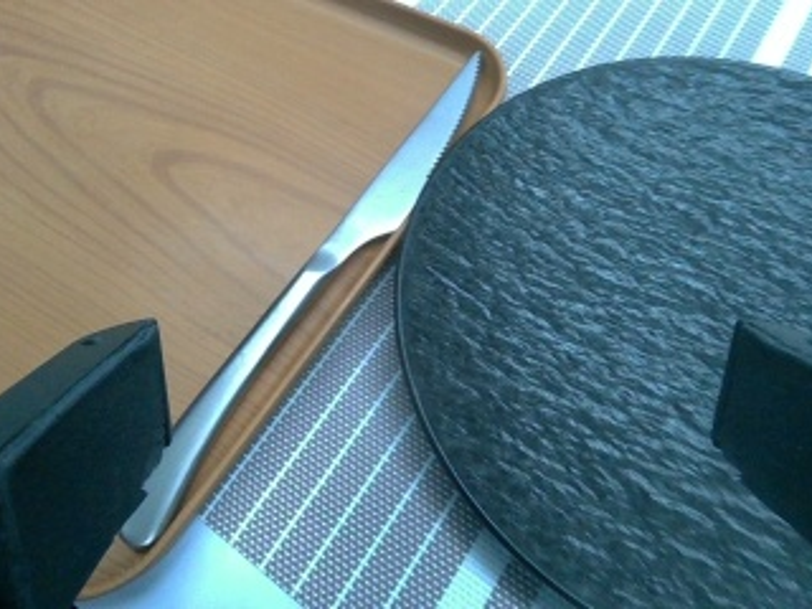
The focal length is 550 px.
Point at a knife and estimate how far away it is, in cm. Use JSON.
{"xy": [374, 219], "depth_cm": 21.5}
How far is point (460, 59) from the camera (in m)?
0.251
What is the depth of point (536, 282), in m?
0.188
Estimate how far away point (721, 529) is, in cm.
15.2
